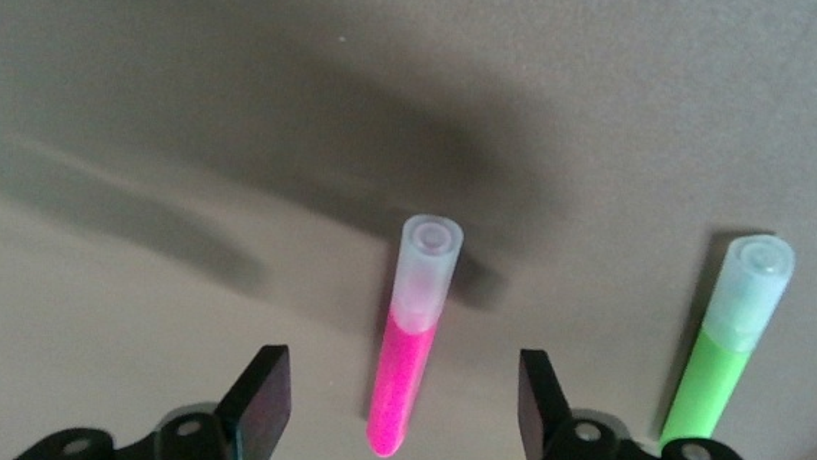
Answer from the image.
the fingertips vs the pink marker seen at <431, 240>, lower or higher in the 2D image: lower
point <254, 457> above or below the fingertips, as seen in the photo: below
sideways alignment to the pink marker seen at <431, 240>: 0.9 centimeters to the right
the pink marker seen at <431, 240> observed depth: 14.3 centimeters
